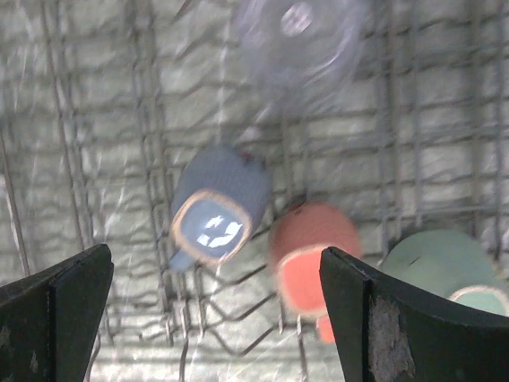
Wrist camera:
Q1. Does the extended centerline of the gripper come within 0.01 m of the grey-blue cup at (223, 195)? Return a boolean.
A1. false

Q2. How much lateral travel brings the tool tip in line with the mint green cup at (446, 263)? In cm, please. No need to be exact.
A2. right: 15

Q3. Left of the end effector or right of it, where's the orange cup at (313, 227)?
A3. right

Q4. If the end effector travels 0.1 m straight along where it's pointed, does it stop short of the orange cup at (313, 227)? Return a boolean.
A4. false

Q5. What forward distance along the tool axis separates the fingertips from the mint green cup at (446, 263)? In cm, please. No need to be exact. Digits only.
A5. 4

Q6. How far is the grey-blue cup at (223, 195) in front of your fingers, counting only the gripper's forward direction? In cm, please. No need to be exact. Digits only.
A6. 5

